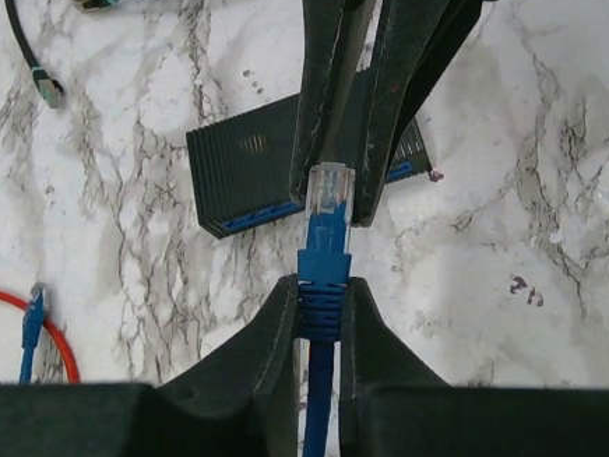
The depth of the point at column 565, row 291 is 10.9 in.
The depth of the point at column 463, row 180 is 12.3 in.
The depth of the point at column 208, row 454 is 1.9 in.
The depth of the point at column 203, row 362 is 3.6 in.
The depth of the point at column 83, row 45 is 17.6 in.
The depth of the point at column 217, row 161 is 13.3 in.
